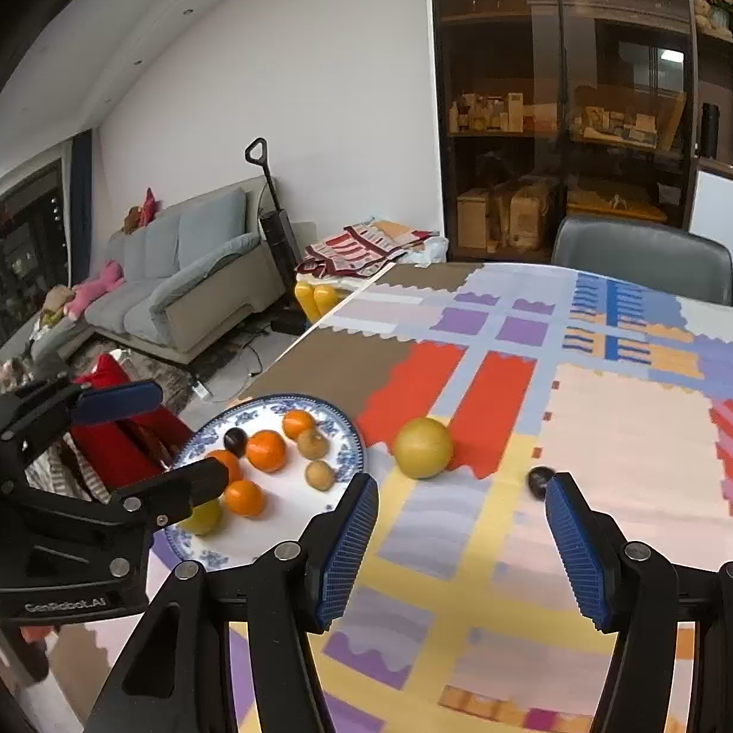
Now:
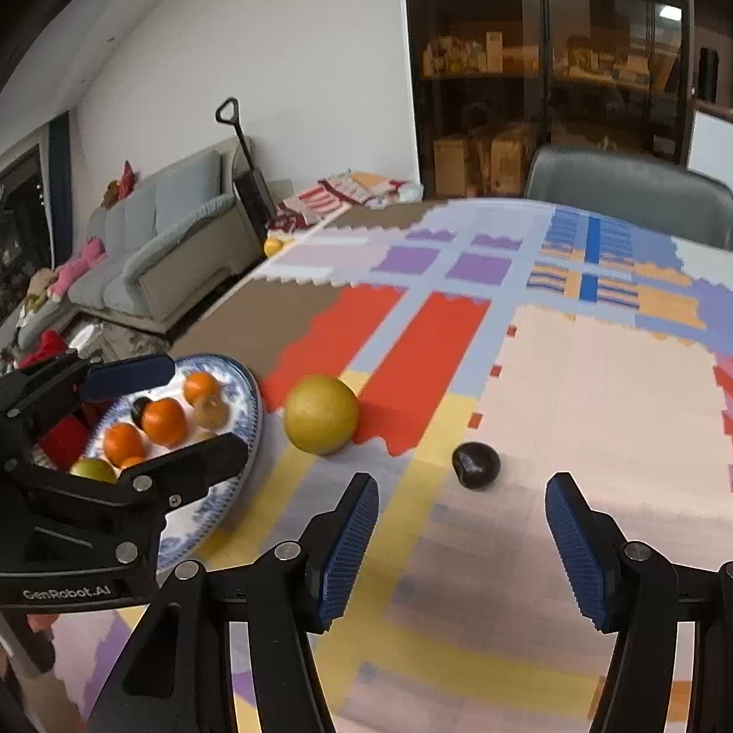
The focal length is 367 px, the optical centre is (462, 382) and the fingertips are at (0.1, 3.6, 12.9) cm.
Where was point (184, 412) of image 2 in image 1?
[286, 444]
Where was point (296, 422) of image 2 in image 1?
[409, 454]
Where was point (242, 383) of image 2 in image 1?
[339, 422]
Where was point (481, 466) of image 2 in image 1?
[550, 482]
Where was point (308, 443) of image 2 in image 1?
[416, 470]
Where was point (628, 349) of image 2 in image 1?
[644, 397]
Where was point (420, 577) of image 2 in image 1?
[511, 562]
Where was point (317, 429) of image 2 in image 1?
[427, 459]
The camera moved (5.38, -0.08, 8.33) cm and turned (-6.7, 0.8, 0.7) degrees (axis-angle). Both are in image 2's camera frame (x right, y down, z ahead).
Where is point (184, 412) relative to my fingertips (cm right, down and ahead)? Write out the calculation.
Match in image 1: (286, 444)
Lens distortion: too large to triangulate
Depth by eye ≈ 23.0 cm
Right of the camera ≈ -22.2 cm
Down from the camera ≈ 2.4 cm
Offset = (right, down, depth) - fingertips = (-22.2, 2.4, 23.0) - (0.1, 3.6, 12.9) = (-22.3, -1.2, 10.1) cm
If I closed now, would that point be between the fingertips? no
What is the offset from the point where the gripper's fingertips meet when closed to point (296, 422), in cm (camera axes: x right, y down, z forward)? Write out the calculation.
Match in image 1: (409, 454)
Lens distortion: too large to triangulate
Depth by eye ≈ 20.0 cm
Right of the camera ≈ -9.8 cm
Down from the camera ≈ 2.4 cm
Offset = (right, down, depth) - fingertips = (-9.8, 2.4, 20.0) - (0.1, 3.6, 12.9) = (-9.9, -1.2, 7.1) cm
If I closed now, would that point be between the fingertips? no
